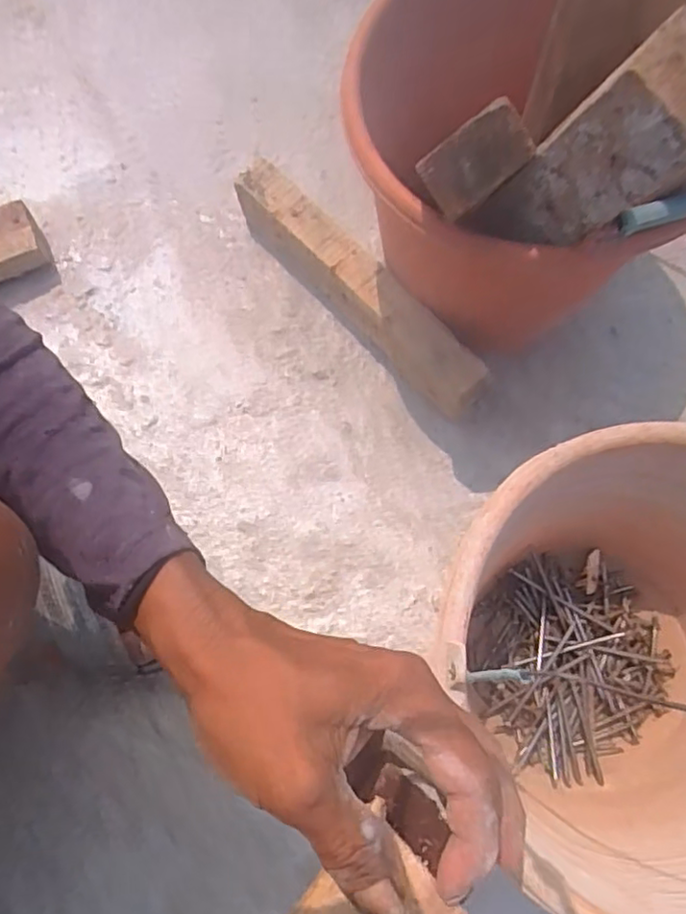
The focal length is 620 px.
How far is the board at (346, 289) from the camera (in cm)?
57.1
